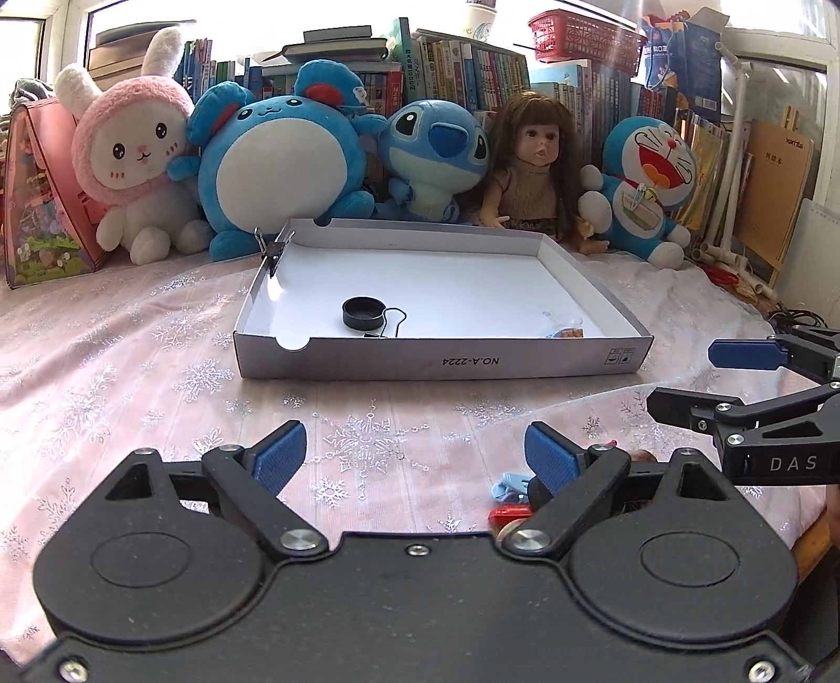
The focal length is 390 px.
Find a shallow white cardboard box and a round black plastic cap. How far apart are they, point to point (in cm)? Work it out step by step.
Shallow white cardboard box: at (482, 297), depth ≈ 35.6 cm
Round black plastic cap: at (363, 314), depth ≈ 30.3 cm
Difference across the image ≈ 10.4 cm
Depth difference = 35.6 - 30.3 = 5.3 cm
Total distance = sqrt(difference across the image^2 + depth difference^2) = sqrt(10.4^2 + 5.3^2) = 11.7 cm
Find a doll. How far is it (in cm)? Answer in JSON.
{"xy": [532, 186], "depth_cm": 49.3}
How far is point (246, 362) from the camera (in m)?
0.224
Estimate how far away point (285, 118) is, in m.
0.367
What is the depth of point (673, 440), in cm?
21.2
